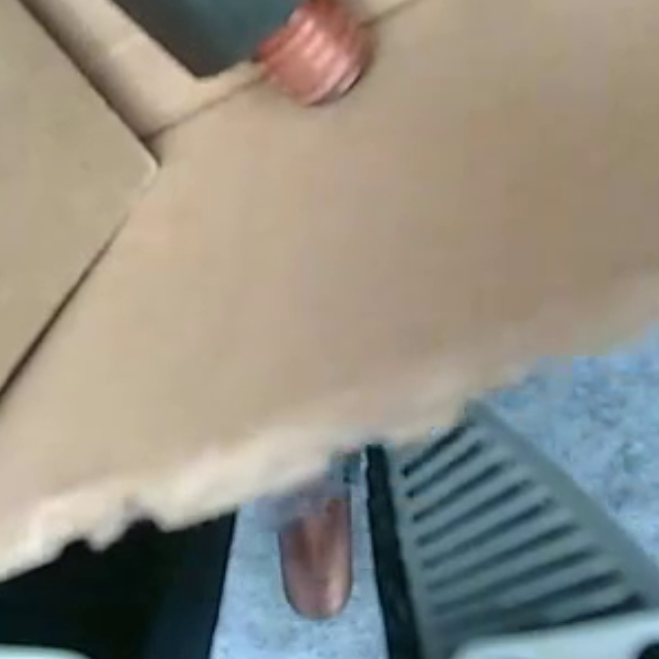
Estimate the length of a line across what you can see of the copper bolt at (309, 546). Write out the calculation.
Real span ≈ 1.1 cm
Edge pixels: (280, 548), (353, 544)
Apparent span = √((353 − 280)² + (548 − 544)²) = 73 px
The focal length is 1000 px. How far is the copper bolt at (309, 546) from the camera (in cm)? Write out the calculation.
Depth = focal length × real span ÷ apparent span = 1000 × 1.1 ÷ 73 = 15.1 cm
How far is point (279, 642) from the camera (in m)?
0.16
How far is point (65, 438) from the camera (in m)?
0.08
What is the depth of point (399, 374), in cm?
6.8
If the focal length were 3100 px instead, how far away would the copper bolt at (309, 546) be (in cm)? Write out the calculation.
Depth = focal length × real span ÷ apparent span = 3100 × 1.1 ÷ 73 = 46.7 cm
